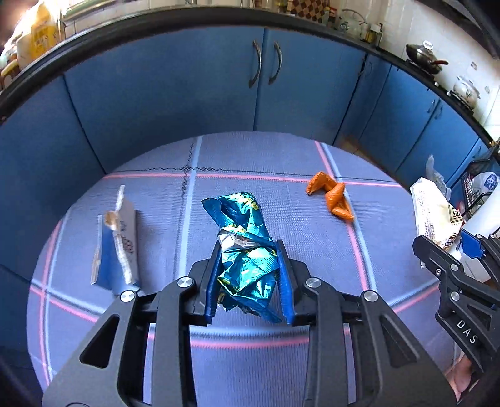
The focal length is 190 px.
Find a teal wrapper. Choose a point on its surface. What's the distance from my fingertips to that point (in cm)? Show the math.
Where the fingertips would meet: at (248, 252), depth ≈ 13.1 cm
Teal wrapper: at (247, 280), depth ≈ 8.7 cm
Ahead = object depth - fingertip depth = 8.7 - 13.1 = -4.4 cm
Right of the fingertips ≈ -0.1 cm
Down from the fingertips ≈ 0.3 cm
Straight-line distance = sqrt(ahead^2 + right^2 + down^2) = sqrt((-4.4)^2 + (-0.1)^2 + 0.3^2) = 4.4 cm
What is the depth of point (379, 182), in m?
0.222
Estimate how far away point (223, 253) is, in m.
0.099
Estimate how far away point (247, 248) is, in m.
0.101
